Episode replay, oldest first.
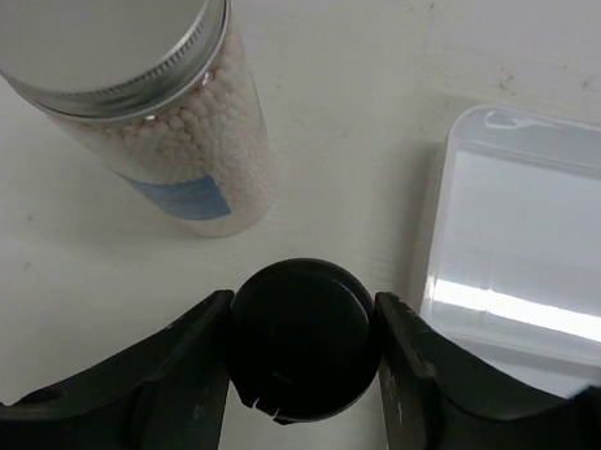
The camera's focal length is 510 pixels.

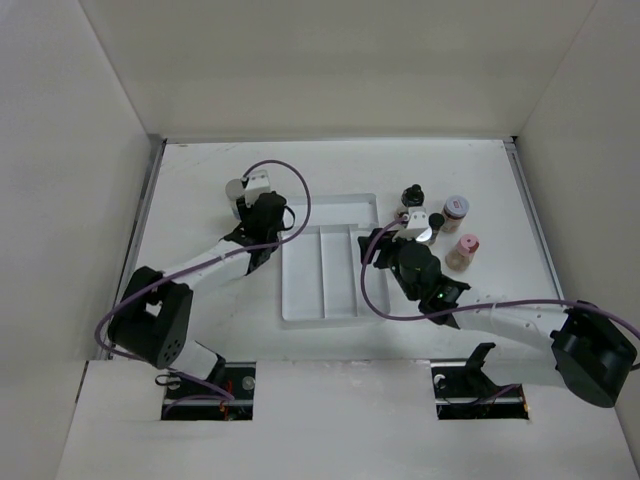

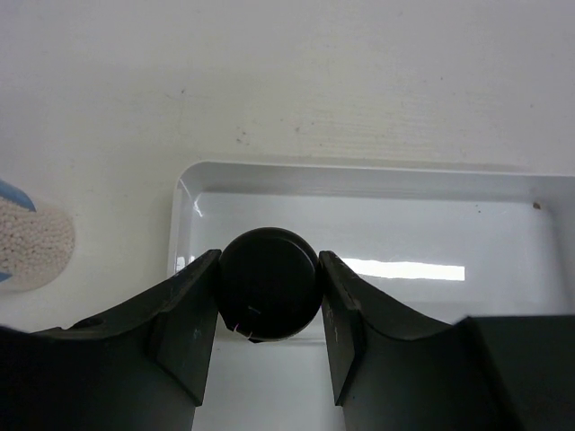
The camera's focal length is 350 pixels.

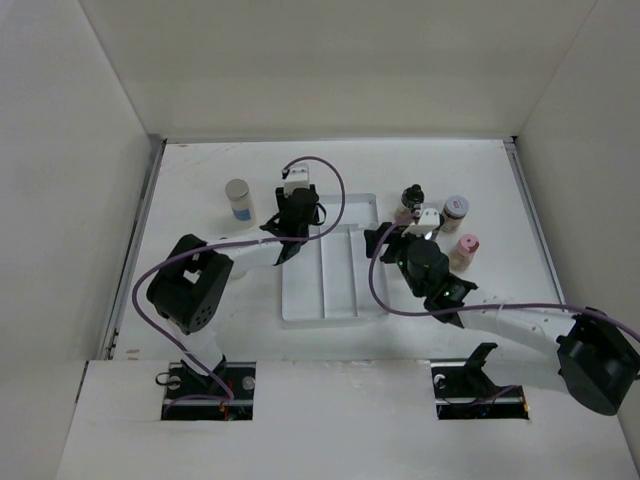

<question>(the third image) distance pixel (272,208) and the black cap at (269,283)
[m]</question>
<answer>0.121</answer>
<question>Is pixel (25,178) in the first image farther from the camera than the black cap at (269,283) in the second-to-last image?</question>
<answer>yes</answer>
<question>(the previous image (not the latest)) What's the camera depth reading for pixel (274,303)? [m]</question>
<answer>0.126</answer>
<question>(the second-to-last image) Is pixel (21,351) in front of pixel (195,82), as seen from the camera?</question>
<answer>yes</answer>
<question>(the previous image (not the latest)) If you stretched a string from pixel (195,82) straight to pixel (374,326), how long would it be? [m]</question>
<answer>0.251</answer>
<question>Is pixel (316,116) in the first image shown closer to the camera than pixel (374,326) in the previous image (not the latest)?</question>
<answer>no</answer>
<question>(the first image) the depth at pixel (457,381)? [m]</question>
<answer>0.078</answer>
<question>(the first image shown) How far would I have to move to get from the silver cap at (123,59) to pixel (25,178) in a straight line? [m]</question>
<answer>0.185</answer>
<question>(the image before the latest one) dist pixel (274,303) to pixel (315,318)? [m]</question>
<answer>0.108</answer>
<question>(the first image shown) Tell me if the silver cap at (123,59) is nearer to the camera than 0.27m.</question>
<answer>yes</answer>
